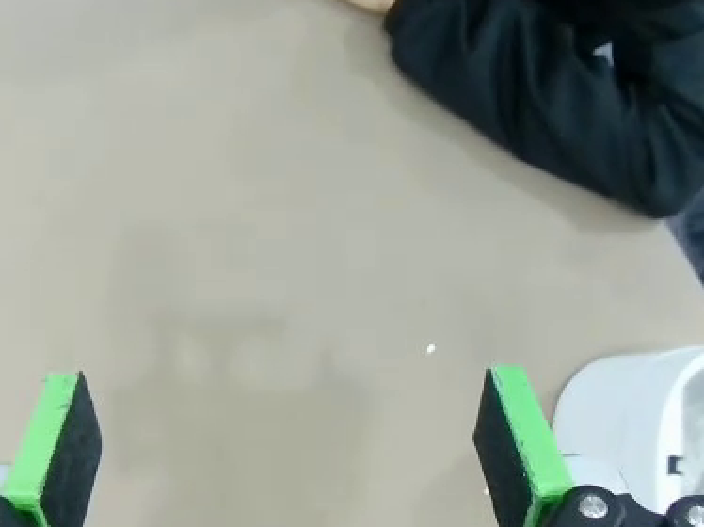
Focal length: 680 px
Range to point 433,482? (in centimetres) Number only.
Answer:
44.9
please estimate depth for point 352,317
(in centimetres) Number only.
Answer:
45.6
how far point 200,443 from point 108,437
(in centimetres) Number only.
Answer:
6.1
Depth estimate for point 200,443, please. (in centimetres) Number only.
Answer:
42.6
what depth is point 691,134 at
(in centimetres) Number only.
Answer:
45.0
In terms of distance to the camera, which is greater: point 552,234 or point 108,437?
Answer:
point 552,234
Say the depth of point 430,287. (in centimetres) Number only.
Answer:
46.8
